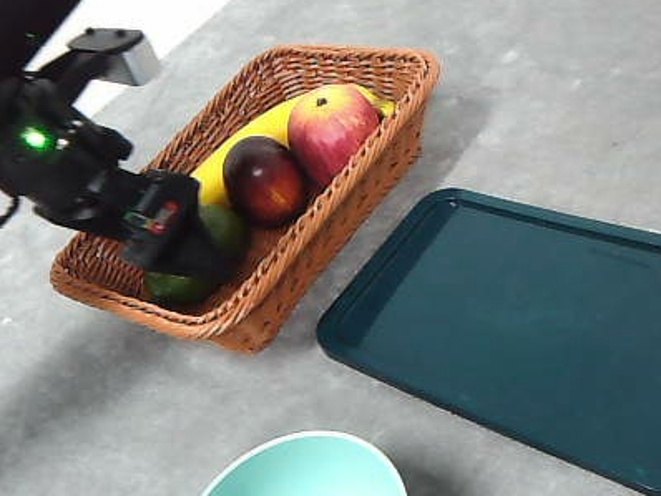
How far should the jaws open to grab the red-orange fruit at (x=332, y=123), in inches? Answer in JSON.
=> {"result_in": 2.6}
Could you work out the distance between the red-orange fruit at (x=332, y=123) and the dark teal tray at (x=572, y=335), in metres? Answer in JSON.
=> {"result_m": 0.233}
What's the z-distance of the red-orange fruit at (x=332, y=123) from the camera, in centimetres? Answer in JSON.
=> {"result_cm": 53.3}
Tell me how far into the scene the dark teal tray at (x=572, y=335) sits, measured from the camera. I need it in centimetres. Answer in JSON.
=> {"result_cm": 44.1}
